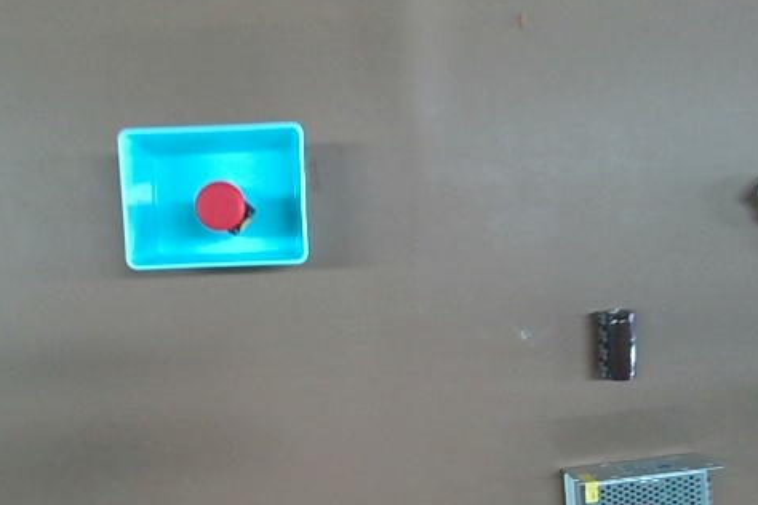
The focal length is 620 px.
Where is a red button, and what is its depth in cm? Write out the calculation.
Pixel: (219, 205)
Opposite edges: (195, 206), (245, 206)
Size in the image = 245 - 195 = 50 px
Real size ≈ 3.8 cm
Depth = focal length * real size / size in the image = 620 * 3.8 / 50 = 47.1 cm
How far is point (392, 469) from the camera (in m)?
0.580
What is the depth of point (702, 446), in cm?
57.7
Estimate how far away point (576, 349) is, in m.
0.566
